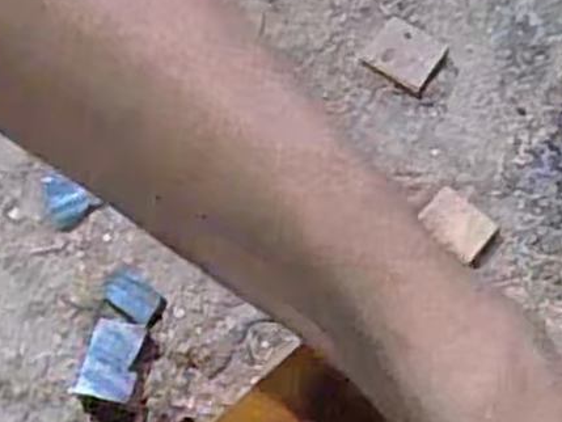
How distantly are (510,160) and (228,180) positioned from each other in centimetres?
31.6

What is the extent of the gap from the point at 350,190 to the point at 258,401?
7.9 cm

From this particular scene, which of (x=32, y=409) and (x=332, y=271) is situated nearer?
(x=332, y=271)

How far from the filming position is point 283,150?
20.3cm

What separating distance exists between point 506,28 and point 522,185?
107mm

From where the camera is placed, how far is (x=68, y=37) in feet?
0.687

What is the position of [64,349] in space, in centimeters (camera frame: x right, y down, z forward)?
(-10.5, 6.8, 47.6)

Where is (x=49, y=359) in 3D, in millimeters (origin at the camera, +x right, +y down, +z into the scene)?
(-112, 72, 474)

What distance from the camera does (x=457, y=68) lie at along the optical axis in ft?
1.722

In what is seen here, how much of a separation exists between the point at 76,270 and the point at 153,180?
283 mm

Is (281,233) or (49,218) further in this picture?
(49,218)

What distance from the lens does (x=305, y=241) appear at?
20.3cm

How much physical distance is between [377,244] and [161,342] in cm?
28.0

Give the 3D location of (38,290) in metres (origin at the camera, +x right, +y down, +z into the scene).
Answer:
(-0.121, 0.040, 0.489)

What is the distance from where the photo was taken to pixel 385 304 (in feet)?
0.654

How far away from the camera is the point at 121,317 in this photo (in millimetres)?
471

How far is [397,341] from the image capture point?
0.201 meters

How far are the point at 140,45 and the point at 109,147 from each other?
1.21 inches

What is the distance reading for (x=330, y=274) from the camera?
204 millimetres

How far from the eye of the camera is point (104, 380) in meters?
0.450
